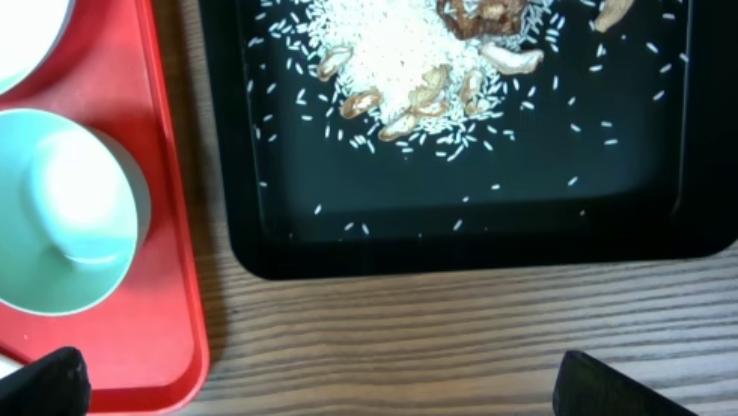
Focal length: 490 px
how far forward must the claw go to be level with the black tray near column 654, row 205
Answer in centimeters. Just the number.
18.3

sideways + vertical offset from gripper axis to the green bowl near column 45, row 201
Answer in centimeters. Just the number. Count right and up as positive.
-18.2, -6.5

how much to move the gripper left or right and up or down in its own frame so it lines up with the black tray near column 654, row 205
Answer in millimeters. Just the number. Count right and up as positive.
+192, -51

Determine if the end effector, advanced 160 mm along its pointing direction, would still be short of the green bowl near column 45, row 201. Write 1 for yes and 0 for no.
1

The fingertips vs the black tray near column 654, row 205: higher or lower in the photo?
lower

